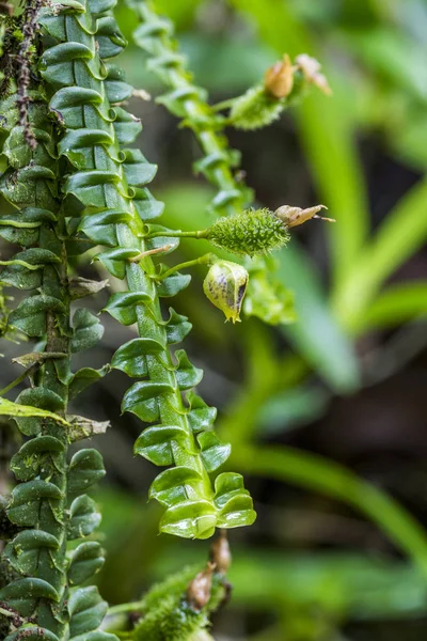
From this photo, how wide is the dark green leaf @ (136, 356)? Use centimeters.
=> 0.7 cm
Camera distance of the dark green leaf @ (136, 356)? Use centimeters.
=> 21.5 cm
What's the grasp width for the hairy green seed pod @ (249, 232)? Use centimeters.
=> 0.9 cm
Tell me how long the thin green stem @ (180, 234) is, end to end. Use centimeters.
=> 1.2 cm
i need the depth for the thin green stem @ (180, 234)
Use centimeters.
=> 21.6 cm
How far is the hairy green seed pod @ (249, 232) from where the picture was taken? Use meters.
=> 0.209 m
